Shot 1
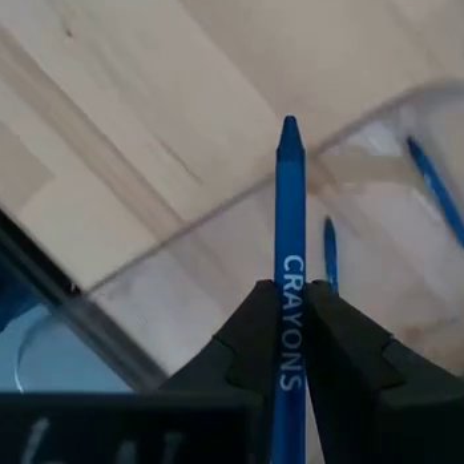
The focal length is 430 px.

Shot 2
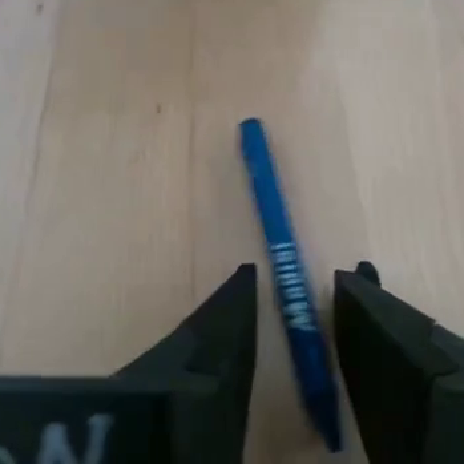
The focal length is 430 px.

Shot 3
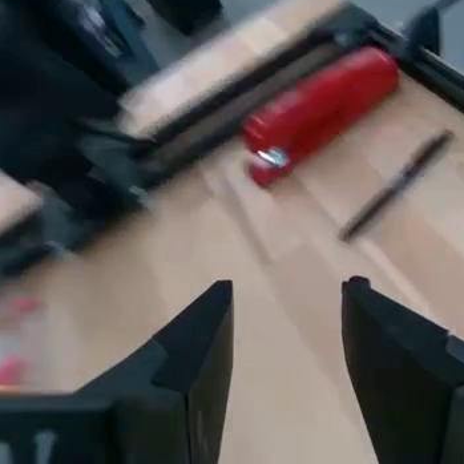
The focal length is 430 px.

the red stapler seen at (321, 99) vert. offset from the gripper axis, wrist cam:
Up by 0.9 inches.
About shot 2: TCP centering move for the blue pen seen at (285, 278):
Left by 0.2 inches; up by 0.6 inches.
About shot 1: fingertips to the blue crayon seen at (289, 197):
1.0 inches.
